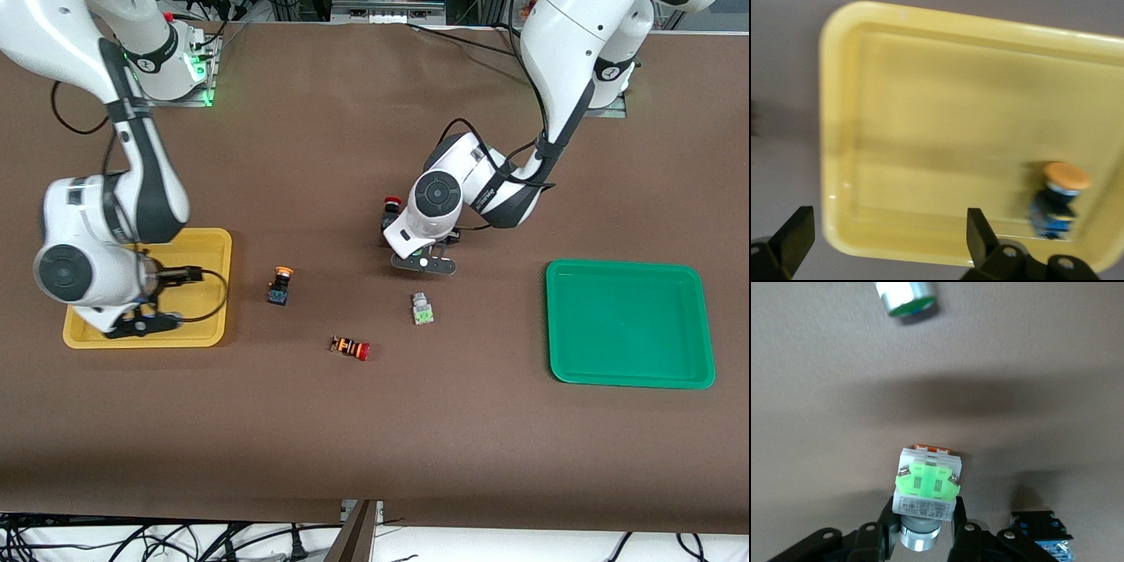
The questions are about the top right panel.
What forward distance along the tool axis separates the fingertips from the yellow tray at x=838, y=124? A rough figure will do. 7 centimeters
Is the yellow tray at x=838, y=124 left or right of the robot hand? Left
